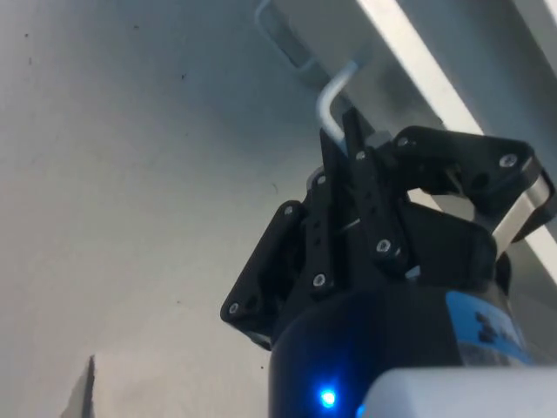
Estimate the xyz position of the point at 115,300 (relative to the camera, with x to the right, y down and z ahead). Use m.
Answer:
(-0.171, 0.085, 0.551)

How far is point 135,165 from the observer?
1.674 feet

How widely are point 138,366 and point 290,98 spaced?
1.088 feet

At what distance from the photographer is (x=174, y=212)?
21.24 inches

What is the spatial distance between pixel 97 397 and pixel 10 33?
0.372 m

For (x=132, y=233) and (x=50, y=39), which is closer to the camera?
(x=50, y=39)

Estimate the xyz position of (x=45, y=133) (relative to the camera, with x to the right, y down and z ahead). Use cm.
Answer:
(-20.9, -7.6, 47.5)

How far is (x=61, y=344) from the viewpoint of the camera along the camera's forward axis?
547mm

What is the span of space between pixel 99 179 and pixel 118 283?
11.1 centimetres

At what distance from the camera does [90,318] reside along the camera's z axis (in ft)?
1.799

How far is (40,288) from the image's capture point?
0.521 metres

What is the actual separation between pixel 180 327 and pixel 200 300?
39 mm

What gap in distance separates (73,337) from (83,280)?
6.4 centimetres

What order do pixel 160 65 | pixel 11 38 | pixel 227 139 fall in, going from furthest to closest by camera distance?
pixel 227 139, pixel 160 65, pixel 11 38

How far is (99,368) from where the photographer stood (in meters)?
0.569

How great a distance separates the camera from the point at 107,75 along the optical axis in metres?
0.476

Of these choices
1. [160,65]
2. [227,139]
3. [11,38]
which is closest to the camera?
[11,38]

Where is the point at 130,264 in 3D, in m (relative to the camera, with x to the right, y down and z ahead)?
(-0.153, 0.047, 0.543)

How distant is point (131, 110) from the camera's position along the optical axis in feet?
1.615

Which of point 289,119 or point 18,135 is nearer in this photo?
point 18,135

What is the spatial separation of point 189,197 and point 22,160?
6.06 inches

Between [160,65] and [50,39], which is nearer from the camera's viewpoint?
[50,39]

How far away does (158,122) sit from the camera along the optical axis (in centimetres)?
50.4
